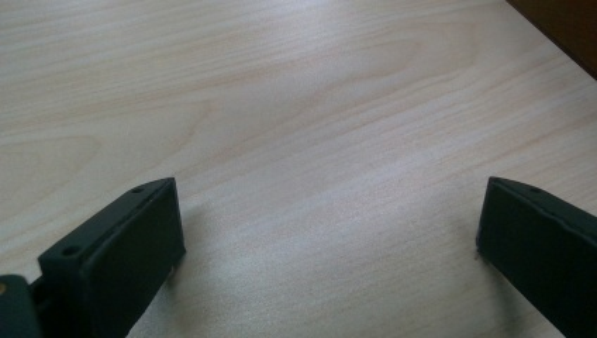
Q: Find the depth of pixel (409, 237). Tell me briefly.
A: Pixel (409, 237) has a depth from the camera of 10.0 centimetres.
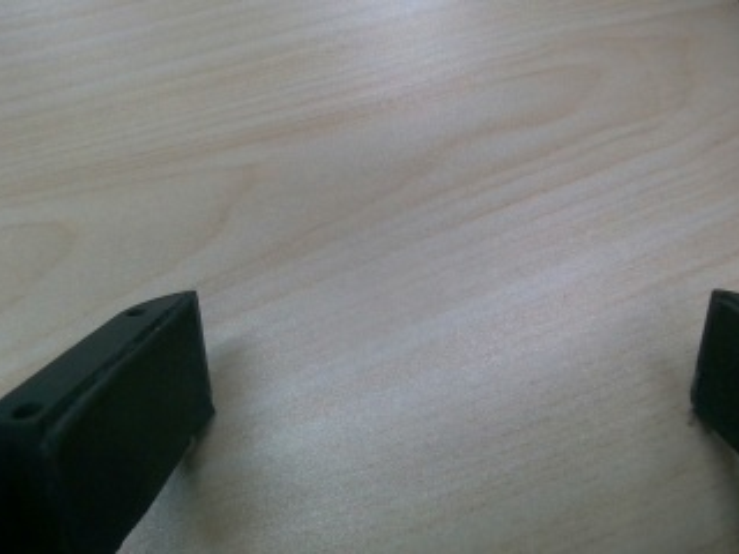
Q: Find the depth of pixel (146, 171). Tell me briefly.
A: Pixel (146, 171) has a depth from the camera of 12.8 centimetres.
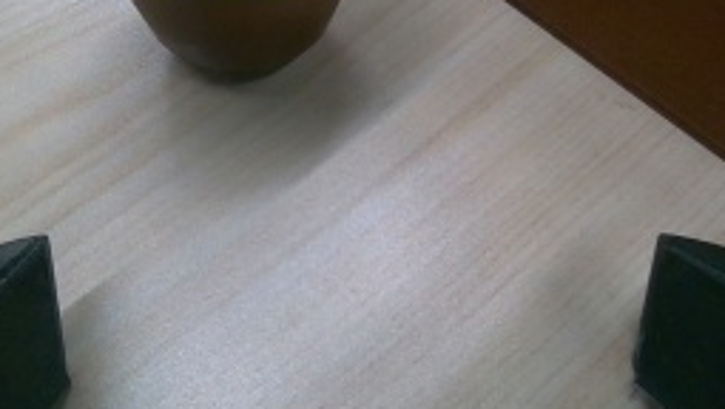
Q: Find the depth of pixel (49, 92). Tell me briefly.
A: Pixel (49, 92) has a depth from the camera of 11.8 centimetres.
